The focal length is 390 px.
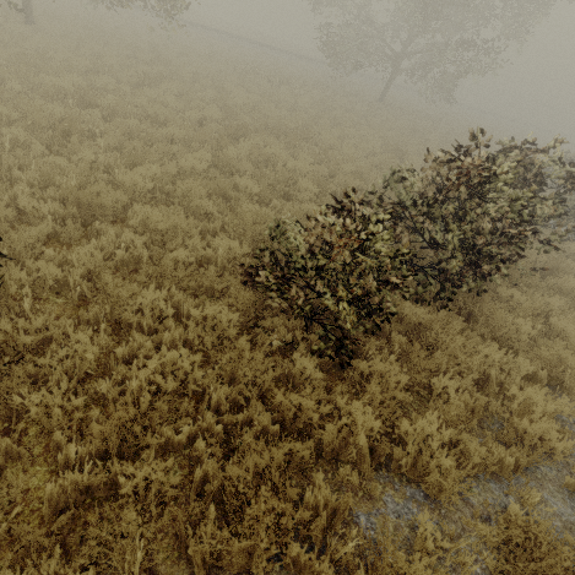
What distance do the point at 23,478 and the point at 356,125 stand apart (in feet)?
66.6

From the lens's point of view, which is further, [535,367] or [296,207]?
[296,207]

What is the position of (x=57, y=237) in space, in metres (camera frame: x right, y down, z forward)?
(-3.62, -0.80, 5.96)

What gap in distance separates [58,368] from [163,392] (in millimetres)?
1133

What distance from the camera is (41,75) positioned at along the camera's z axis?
10.9 meters

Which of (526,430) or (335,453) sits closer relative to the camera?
(335,453)

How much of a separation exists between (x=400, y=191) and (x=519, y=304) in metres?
3.52

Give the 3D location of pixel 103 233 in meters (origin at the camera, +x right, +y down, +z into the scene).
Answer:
(-3.01, -0.89, 6.23)

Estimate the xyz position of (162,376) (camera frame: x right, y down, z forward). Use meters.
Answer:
(-1.38, 0.97, 4.25)

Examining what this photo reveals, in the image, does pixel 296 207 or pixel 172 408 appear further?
pixel 296 207

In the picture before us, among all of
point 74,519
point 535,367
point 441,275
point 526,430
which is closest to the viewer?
point 74,519

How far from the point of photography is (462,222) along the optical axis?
6.50 meters

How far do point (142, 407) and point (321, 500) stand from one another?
1825mm

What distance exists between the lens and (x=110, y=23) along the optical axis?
21609 millimetres

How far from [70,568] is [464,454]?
13.0ft

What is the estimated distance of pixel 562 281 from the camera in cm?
963

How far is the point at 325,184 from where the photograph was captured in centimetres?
1031

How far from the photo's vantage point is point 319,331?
5262 millimetres

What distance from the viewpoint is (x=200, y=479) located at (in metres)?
3.57

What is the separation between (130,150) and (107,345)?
18.3 ft

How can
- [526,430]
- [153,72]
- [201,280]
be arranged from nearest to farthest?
[526,430]
[201,280]
[153,72]

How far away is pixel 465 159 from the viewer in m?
6.90

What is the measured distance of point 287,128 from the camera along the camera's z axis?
14.2 m
